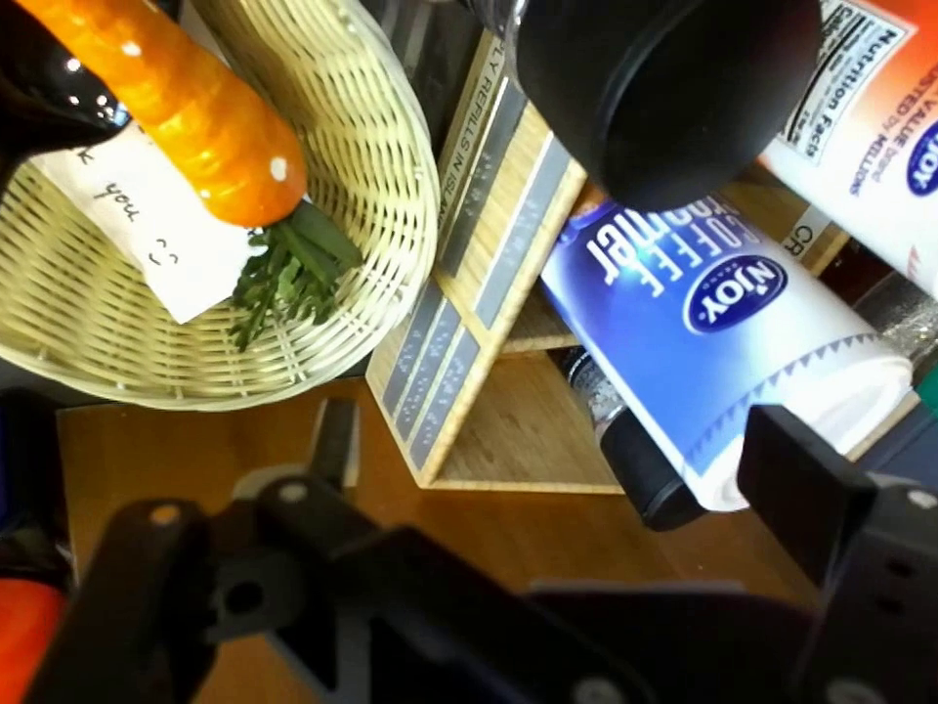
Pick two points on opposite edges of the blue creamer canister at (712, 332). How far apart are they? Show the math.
Actual span ~ 7.1 cm
Opposite edges: (623, 397), (802, 268)
Span in pixels = sqrt((802 - 623)**2 + (397 - 268)**2) = 221 px
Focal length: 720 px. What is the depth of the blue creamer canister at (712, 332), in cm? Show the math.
Depth = focal length * actual span / span in pixels = 720 * 7.1 / 221 = 23.1 cm
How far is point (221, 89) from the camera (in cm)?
21.9
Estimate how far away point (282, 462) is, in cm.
35.6
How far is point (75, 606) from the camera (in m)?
0.09
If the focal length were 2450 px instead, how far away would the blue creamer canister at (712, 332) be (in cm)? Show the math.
Depth = focal length * actual span / span in pixels = 2450 * 7.1 / 221 = 78.7 cm
